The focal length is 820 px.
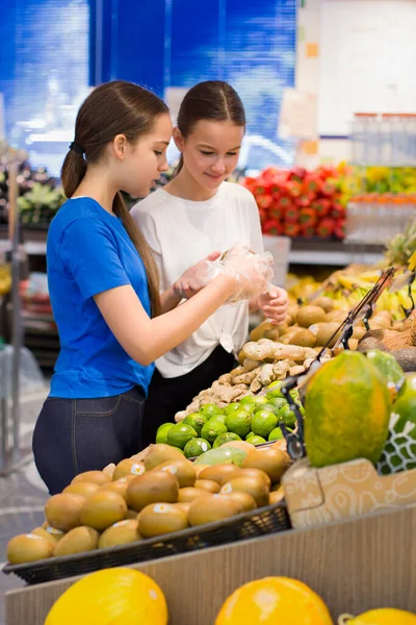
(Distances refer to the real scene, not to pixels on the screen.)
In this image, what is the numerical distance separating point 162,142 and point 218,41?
8453 mm

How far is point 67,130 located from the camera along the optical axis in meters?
9.85

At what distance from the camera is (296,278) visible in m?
5.64

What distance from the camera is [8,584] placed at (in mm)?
3113

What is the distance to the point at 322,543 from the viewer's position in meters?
1.11

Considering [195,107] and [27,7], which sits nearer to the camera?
[195,107]

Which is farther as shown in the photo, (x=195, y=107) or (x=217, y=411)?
(x=195, y=107)

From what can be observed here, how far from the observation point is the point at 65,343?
2.06m

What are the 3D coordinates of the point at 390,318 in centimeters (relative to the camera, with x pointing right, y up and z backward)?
(58, -2, -261)

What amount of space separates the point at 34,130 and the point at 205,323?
6.36 meters

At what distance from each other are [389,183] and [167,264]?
3.74 m

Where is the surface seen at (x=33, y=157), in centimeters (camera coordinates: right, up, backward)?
(-213, 189, -1002)

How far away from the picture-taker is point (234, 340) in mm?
2676

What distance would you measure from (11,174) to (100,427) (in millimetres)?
3094

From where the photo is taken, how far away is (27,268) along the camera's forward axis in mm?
6902

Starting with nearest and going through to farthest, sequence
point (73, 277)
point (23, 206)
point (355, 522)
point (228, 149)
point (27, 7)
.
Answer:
1. point (355, 522)
2. point (73, 277)
3. point (228, 149)
4. point (23, 206)
5. point (27, 7)

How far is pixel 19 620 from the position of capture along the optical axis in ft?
3.99

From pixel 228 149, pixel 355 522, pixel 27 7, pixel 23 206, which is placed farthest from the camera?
pixel 27 7

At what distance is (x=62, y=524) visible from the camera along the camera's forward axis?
1280mm

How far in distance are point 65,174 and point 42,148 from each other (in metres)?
7.97

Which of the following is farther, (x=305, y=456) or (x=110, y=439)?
(x=110, y=439)

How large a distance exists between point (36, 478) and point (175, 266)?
2.62m

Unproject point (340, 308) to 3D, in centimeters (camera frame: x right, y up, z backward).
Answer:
(48, 1, -296)
